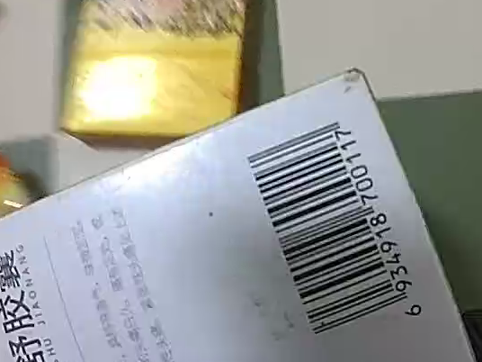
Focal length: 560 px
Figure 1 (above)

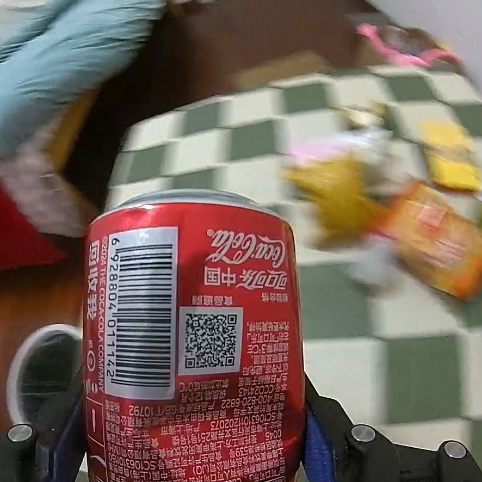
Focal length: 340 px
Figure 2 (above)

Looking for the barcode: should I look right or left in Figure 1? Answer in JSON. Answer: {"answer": "right"}
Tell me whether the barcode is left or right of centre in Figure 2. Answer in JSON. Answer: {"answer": "left"}
